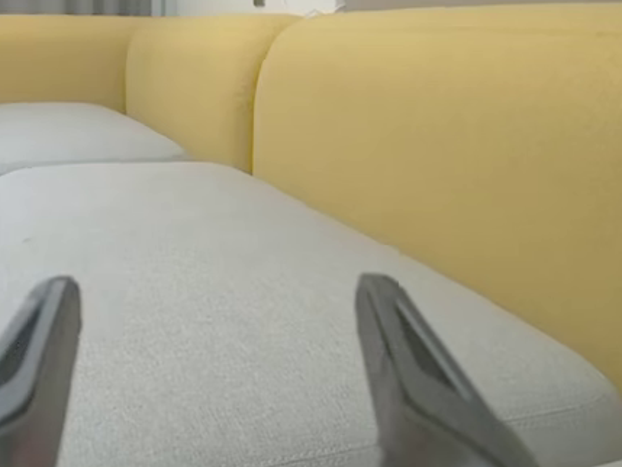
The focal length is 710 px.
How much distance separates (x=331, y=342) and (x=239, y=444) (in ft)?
0.529

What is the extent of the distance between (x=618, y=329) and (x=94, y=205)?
0.716 metres

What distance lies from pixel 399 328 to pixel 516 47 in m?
0.872

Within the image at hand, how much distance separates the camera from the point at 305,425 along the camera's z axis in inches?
21.65

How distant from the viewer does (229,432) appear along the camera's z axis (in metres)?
0.526

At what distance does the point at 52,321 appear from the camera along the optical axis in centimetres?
9.0

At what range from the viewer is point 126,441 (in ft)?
1.653

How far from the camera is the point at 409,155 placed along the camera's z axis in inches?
41.80

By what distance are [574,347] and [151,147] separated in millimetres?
1182

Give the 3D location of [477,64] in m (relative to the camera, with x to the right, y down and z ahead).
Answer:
(0.210, -0.217, 0.946)

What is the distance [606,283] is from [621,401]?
0.121 metres

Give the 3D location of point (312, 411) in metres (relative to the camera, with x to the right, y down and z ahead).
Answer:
(0.000, 0.141, 0.564)

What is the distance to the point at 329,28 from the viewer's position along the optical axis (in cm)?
136.3

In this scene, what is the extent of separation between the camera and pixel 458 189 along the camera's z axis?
966mm

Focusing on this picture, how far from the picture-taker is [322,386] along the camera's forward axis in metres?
0.593

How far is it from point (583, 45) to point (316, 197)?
0.595 meters

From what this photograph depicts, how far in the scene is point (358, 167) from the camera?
1.188m

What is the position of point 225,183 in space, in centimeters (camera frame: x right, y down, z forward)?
(-15.9, -9.2, 129.5)
